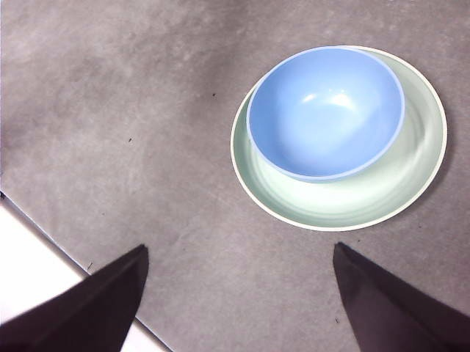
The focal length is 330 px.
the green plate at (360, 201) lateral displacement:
Right: 4.4 inches
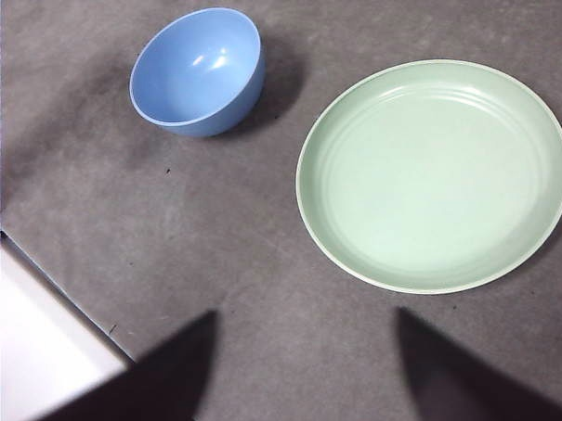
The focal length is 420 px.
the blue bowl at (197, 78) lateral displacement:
Left: 4.5 inches
